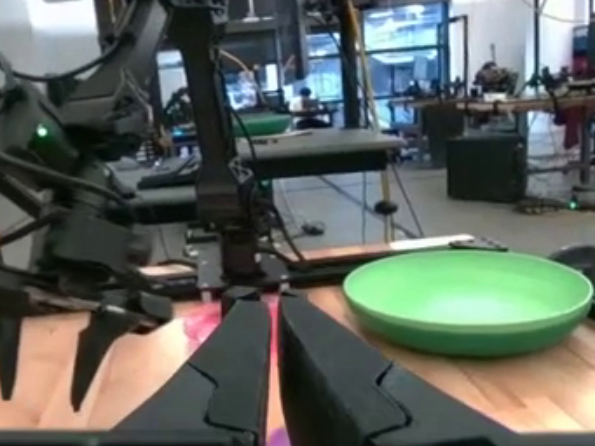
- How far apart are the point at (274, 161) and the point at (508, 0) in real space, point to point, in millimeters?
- 5064mm
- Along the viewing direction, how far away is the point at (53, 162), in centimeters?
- 41.5cm
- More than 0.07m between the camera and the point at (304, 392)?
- yep
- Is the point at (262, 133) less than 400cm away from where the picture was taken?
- yep
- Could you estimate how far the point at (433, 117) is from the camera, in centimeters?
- 561.6cm
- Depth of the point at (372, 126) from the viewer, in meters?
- 1.557m
